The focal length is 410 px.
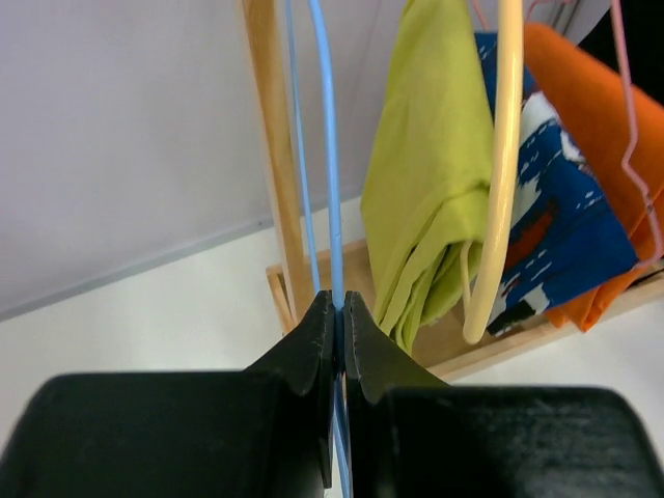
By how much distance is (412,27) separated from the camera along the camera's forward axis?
13.54 inches

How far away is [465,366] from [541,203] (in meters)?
0.252

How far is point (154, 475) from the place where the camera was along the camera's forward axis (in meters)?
0.029

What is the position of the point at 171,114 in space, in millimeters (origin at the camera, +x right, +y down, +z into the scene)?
(-212, -173, 516)

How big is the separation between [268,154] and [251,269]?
1.363 feet

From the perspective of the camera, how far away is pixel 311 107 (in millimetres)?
597

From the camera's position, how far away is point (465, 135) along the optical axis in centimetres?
25.5

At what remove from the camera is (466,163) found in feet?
0.805

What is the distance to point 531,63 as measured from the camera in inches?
16.48

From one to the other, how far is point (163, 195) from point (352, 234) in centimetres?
31.0

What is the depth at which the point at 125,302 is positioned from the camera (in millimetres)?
629

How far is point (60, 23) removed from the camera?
0.397 meters

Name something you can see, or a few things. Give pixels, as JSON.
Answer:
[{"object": "cream hanger", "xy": [503, 156]}, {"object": "blue hanger", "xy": [332, 156]}]

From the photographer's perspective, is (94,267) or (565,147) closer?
(565,147)

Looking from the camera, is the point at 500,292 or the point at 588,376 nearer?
the point at 500,292

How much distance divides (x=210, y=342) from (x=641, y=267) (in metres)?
0.520

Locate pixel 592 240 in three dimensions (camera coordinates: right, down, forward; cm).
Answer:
(20.5, -0.8, 32.1)

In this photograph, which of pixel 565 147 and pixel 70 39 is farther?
pixel 70 39
